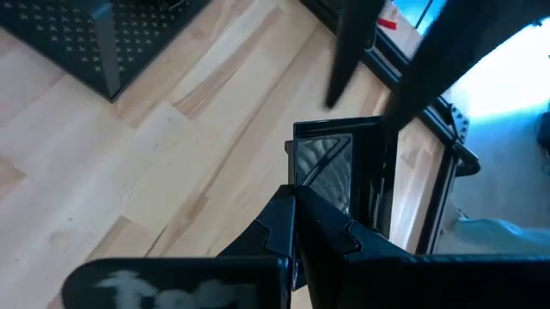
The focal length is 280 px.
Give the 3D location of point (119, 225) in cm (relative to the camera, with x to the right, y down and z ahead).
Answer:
(-15.8, 7.4, 28.4)

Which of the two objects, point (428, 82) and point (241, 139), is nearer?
point (428, 82)

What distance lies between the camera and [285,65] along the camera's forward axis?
418 millimetres

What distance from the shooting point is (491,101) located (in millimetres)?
2455

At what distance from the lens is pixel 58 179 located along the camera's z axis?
0.883ft

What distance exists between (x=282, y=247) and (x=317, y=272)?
0.025 metres

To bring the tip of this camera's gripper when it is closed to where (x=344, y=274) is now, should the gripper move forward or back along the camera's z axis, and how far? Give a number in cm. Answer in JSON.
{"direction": "back", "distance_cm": 4.8}

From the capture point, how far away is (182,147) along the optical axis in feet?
1.076

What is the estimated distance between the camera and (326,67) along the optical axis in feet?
1.497

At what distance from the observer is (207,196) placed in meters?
0.330

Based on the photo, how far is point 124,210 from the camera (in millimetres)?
289

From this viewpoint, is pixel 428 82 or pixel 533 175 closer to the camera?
pixel 428 82

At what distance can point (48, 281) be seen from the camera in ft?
0.826

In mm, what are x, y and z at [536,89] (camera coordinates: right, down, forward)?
(2751, -664, 2907)

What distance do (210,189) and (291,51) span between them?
24.3cm

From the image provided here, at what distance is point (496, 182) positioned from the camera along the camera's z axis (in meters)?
2.214

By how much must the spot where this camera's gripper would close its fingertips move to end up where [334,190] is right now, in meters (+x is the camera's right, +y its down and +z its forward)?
(0.016, -0.002, 0.012)

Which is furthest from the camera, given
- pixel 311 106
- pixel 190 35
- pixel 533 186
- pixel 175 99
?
pixel 533 186

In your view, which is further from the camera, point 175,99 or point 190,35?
point 190,35

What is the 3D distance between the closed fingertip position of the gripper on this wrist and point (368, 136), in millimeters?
40

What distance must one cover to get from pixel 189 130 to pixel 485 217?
2433 mm

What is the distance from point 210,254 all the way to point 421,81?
29.3cm

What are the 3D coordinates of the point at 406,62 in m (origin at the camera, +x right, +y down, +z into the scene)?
(0.248, -0.170, 0.522)

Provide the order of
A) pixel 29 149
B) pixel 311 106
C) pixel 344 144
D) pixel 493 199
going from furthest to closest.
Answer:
1. pixel 493 199
2. pixel 311 106
3. pixel 29 149
4. pixel 344 144

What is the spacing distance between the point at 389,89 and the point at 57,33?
19.43 inches

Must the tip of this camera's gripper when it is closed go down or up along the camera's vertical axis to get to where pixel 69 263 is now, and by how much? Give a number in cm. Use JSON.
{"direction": "down", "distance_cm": 8.6}

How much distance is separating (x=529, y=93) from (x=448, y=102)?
10.603ft
